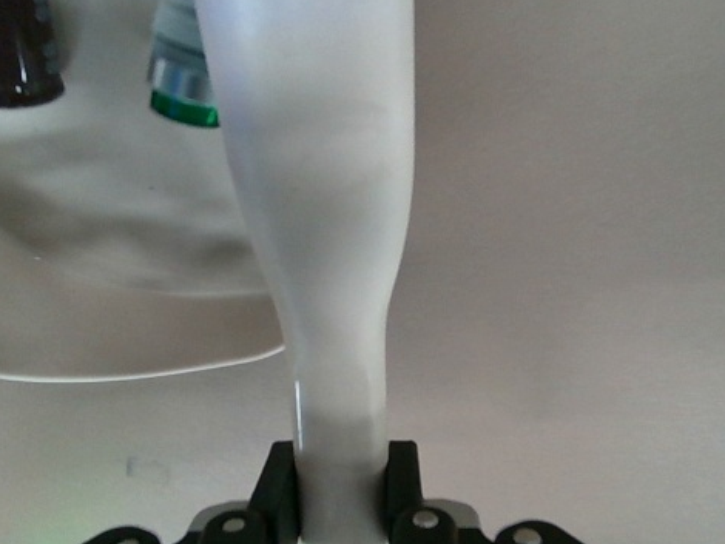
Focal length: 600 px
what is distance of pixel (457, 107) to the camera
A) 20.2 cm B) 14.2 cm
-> A
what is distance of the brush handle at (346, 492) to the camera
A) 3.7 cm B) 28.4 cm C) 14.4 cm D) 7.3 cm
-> C
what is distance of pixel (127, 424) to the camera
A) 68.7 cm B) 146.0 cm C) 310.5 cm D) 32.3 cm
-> D
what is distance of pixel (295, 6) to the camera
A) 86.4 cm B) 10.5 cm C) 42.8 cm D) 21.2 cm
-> B
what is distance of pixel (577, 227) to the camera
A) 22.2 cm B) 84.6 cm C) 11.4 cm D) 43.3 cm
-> A
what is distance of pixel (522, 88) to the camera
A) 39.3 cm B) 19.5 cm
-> B
